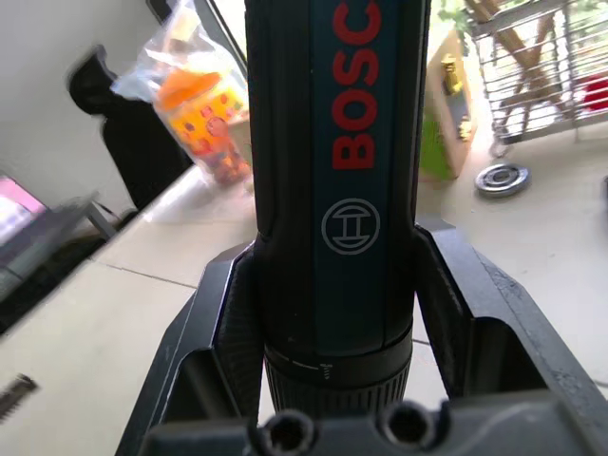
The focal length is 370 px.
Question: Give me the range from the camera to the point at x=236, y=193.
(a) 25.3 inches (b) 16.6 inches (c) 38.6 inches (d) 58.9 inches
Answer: (a)

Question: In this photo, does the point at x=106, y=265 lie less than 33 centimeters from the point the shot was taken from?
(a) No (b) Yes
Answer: (a)

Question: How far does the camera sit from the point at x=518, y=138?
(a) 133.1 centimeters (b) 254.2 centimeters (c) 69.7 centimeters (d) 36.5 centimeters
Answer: (d)

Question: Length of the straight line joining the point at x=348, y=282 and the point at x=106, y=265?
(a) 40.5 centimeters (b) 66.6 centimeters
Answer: (b)

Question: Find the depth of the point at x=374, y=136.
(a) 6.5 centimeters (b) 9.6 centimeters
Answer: (a)

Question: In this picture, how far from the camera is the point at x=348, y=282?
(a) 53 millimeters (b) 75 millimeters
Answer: (b)

